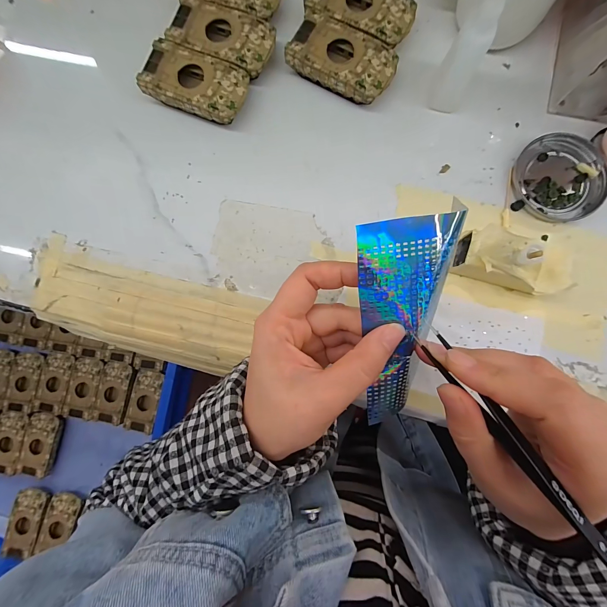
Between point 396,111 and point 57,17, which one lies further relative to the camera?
point 57,17

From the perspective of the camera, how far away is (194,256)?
277mm

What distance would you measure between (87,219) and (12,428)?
0.436 metres

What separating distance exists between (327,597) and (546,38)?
1.568ft

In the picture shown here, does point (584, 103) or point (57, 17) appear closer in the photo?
point (584, 103)

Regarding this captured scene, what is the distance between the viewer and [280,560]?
173mm

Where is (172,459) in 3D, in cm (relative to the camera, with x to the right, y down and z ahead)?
(-8.5, 10.1, 19.2)

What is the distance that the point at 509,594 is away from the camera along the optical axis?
0.175m

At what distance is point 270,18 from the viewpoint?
28.1 centimetres

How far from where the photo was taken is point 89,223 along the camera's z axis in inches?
11.30

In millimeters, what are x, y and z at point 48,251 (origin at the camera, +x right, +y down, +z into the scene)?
(-247, -50, 286)

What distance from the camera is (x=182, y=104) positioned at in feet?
0.893

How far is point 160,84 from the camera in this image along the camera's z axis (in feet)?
0.885

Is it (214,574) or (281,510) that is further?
(281,510)

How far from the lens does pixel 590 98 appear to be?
0.261 m

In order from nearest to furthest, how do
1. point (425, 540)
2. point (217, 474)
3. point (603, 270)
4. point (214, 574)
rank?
point (214, 574), point (217, 474), point (425, 540), point (603, 270)

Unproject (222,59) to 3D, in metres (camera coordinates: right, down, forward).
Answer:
(-0.074, -0.223, 0.270)

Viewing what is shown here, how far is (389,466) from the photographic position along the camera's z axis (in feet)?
0.942

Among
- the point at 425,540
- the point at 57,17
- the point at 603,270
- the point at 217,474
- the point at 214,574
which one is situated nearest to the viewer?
the point at 214,574

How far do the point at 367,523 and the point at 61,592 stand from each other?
18.3 centimetres

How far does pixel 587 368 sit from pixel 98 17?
1.905ft

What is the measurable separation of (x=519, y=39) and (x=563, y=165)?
0.415 ft

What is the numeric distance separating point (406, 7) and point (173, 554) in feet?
1.459
